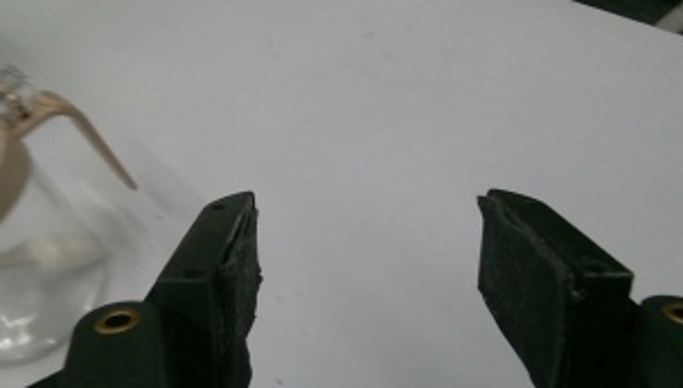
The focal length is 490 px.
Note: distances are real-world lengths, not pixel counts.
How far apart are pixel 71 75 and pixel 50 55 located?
4.0cm

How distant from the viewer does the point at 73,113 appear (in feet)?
0.685

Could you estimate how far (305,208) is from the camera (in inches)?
10.64

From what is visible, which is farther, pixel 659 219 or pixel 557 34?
pixel 557 34

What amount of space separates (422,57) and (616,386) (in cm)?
30.5

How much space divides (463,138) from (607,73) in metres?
0.118

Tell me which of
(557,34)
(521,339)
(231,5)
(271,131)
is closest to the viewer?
(521,339)

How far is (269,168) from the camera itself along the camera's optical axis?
0.953ft

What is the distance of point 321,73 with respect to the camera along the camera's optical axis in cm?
34.4

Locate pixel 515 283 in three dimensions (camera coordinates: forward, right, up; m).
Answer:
(0.085, 0.030, -0.015)

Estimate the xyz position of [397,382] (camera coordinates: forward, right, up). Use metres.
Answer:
(0.208, 0.024, -0.080)

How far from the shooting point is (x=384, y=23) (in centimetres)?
37.9

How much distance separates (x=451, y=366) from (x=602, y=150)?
0.529 ft

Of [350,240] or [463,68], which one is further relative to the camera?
[463,68]

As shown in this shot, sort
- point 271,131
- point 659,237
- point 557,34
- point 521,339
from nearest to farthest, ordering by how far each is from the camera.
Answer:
point 521,339 → point 659,237 → point 271,131 → point 557,34

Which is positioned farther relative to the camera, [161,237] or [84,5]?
[84,5]

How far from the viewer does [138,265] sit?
0.834ft

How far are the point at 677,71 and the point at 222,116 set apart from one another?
302 millimetres

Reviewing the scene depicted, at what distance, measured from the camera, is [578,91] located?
1.042ft

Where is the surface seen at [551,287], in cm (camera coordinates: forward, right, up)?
(7.3, 3.1, -1.4)

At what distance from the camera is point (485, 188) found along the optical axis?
271 mm

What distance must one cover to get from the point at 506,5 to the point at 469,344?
0.920 ft

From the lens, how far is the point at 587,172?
0.903 ft
